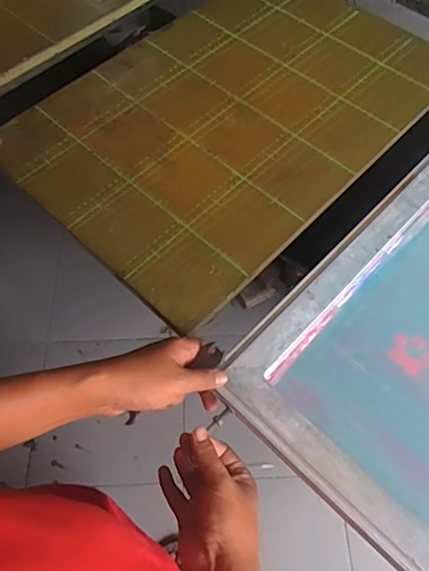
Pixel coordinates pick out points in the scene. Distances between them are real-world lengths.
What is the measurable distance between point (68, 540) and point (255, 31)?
730 mm

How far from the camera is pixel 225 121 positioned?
685 millimetres

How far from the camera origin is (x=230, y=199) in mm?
625

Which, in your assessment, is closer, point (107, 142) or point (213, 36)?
point (107, 142)

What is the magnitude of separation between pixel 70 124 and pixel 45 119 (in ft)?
0.110

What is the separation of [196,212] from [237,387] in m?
0.228

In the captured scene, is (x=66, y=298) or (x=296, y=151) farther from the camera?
(x=66, y=298)

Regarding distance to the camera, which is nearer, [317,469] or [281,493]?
[317,469]

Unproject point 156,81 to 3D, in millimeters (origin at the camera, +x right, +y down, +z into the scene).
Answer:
(-83, -294, 721)

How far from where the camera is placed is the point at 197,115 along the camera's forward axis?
68.5 cm

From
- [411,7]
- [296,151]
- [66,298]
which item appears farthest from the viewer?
[66,298]

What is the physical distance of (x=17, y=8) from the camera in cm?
82.8

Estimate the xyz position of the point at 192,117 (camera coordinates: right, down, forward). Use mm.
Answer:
(-30, -229, 683)

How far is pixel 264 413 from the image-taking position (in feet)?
1.556

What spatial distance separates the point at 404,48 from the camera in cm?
74.8

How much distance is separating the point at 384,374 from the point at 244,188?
27.4 cm

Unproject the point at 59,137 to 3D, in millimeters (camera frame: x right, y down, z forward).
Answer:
(-204, -195, 667)

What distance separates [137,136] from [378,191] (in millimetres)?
317

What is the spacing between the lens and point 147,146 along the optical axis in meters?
0.658

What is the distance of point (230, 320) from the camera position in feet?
1.952

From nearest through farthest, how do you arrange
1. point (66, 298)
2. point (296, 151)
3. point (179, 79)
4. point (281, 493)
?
point (296, 151), point (179, 79), point (281, 493), point (66, 298)

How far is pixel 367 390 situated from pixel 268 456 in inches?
36.16

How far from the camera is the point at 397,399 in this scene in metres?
0.506
